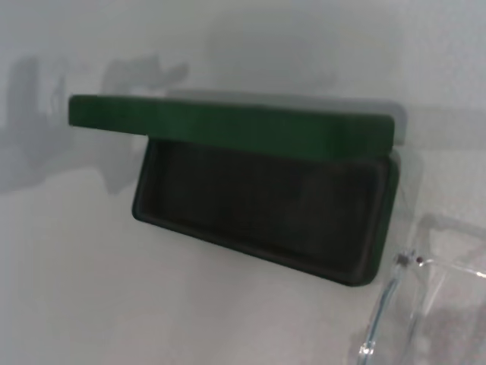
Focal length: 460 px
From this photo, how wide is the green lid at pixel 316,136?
Approximately 18 mm.
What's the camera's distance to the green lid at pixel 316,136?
Approximately 165 mm.
